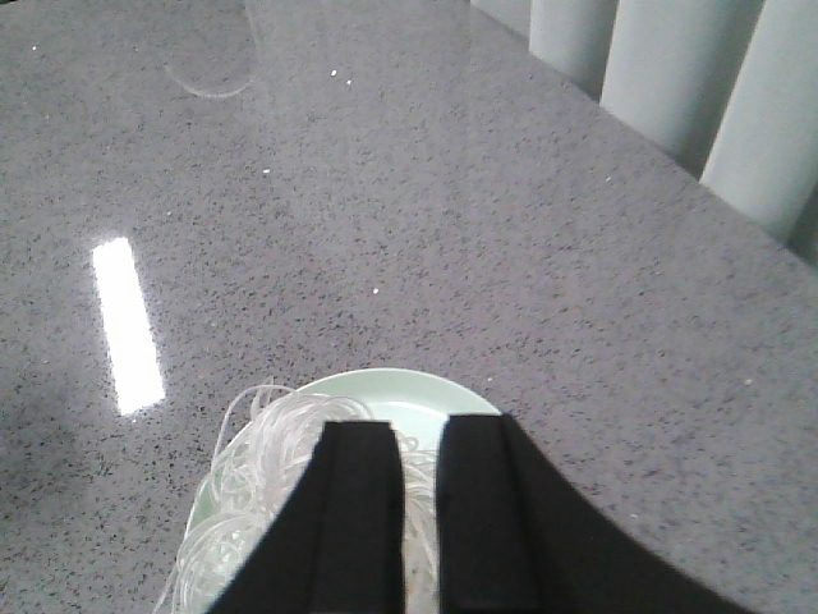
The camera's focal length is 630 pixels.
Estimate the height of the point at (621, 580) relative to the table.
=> 10.0 in
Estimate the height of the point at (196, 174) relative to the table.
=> 0.0 in
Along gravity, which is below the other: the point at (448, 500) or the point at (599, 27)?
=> the point at (599, 27)
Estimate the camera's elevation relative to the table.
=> 12.9 in
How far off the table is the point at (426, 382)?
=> 0.7 in
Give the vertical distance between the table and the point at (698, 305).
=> 0.0 in
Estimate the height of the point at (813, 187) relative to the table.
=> 1.2 in
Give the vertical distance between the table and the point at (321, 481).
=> 9.5 in
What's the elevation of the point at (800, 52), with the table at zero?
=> 4.9 in
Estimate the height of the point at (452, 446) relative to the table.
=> 9.2 in
